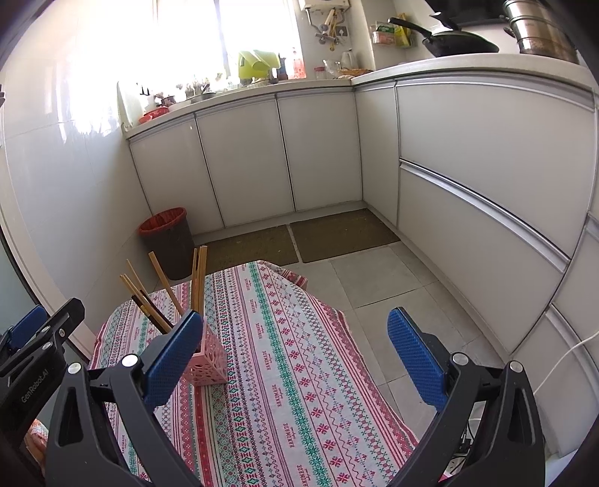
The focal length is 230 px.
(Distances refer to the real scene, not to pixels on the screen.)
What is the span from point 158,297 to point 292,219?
0.91 meters

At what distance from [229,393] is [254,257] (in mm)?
831

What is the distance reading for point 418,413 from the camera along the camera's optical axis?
1.364 feet

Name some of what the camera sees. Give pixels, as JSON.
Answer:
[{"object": "metal pot", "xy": [539, 32]}]

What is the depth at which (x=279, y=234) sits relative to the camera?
127.4 cm

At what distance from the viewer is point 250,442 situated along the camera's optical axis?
0.24 meters

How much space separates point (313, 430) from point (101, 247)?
3.018 feet

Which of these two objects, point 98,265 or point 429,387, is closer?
point 429,387

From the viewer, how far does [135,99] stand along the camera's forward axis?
0.89m

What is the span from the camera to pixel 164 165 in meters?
1.00

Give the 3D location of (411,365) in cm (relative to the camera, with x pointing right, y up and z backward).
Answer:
(4.7, -4.8, -7.6)

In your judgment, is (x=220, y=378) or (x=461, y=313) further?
(x=461, y=313)

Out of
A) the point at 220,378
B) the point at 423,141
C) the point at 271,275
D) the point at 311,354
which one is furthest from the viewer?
the point at 423,141

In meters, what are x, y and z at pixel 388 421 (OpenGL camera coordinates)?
(0.135, -0.252, -0.245)

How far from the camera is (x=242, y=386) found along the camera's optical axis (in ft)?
1.08

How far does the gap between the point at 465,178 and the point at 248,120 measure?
95.5 centimetres

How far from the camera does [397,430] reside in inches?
9.00

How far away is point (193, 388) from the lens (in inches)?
12.92
